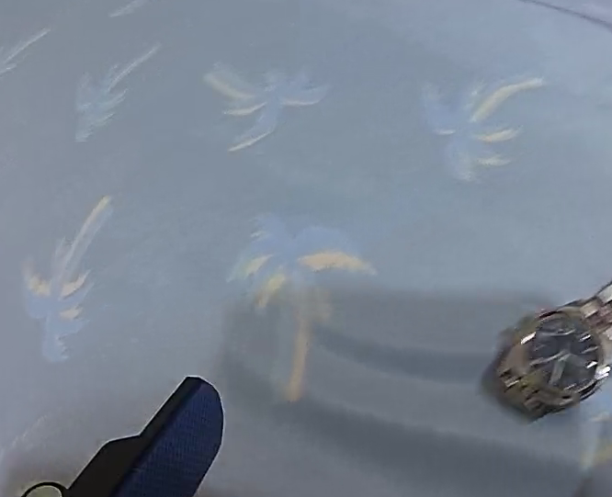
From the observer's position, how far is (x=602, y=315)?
12.7cm

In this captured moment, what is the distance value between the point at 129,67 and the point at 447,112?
0.145 m

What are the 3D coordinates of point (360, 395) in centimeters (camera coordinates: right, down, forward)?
(1.3, 3.7, 14.1)

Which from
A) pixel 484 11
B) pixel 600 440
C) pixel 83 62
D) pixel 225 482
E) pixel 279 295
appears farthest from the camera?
pixel 83 62

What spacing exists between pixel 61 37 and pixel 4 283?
0.148 m

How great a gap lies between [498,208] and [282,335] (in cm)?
7.2

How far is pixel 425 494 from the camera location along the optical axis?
12.4cm

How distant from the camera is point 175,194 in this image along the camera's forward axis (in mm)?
191

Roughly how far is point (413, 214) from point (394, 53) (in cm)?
7.3

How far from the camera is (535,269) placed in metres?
0.145

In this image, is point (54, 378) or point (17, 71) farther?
point (17, 71)

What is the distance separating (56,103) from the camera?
0.241 m

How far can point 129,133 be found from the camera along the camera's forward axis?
215mm

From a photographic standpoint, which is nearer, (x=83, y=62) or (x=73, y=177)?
(x=73, y=177)

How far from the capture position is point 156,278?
6.92 inches

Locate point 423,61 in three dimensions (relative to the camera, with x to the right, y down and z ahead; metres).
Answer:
(0.041, -0.068, 0.195)

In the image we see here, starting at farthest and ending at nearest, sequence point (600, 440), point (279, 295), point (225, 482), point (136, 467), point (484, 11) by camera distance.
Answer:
point (484, 11), point (279, 295), point (225, 482), point (600, 440), point (136, 467)

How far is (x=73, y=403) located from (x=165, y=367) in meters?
0.035

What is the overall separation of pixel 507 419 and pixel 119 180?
15.5 cm

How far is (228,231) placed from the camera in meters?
0.178

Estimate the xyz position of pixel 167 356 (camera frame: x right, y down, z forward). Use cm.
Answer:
(-4.1, 3.1, 16.1)

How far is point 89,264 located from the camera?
187 millimetres

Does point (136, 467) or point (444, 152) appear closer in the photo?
point (136, 467)
